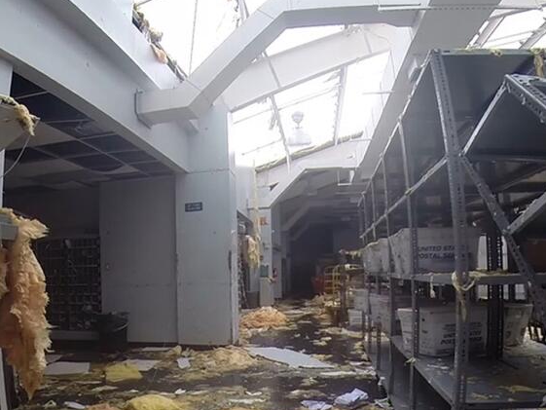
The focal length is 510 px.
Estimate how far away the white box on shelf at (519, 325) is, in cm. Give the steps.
Opposite edges: (518, 301), (516, 347)
True span ≈ 29.8 cm
Apparent span = √((518 - 516)² + (347 - 301)²) = 46 px
Depth = focal length × true span / apparent span = 510 × 29.8 / 46 = 330.4 cm
